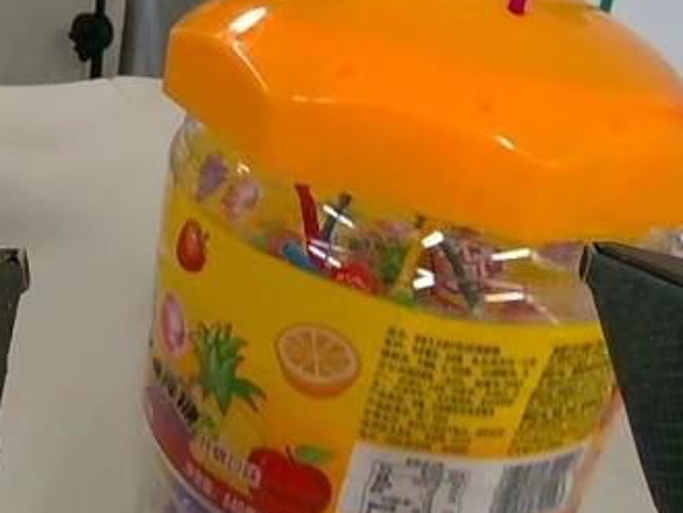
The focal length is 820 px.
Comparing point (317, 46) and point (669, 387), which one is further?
point (317, 46)

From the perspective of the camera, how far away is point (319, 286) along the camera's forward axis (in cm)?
16.5

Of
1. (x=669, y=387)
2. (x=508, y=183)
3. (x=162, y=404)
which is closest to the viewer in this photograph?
(x=669, y=387)

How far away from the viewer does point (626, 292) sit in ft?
0.32

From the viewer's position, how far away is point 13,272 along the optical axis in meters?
0.10

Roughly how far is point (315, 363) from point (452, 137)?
56 mm

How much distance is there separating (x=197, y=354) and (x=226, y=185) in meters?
0.04

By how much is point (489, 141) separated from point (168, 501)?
0.442 ft

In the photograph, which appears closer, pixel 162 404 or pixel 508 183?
pixel 508 183

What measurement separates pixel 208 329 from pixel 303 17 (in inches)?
2.87

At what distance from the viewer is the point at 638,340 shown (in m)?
0.09

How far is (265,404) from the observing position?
18.1 centimetres

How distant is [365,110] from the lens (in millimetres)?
153

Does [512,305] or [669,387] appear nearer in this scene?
[669,387]

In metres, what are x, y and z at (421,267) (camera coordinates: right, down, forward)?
(0.015, 0.002, 0.161)

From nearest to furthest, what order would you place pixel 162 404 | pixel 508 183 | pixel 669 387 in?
pixel 669 387 → pixel 508 183 → pixel 162 404

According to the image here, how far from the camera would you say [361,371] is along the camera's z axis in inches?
6.71

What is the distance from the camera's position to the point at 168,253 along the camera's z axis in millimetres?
198

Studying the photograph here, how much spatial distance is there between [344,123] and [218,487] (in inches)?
3.81

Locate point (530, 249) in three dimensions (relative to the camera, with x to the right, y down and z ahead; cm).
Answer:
(3.7, -0.2, 16.4)

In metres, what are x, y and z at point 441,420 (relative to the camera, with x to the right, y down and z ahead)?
(0.021, 0.034, 0.175)

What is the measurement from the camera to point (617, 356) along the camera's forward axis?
0.325ft

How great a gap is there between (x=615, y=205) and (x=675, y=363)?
8.5cm
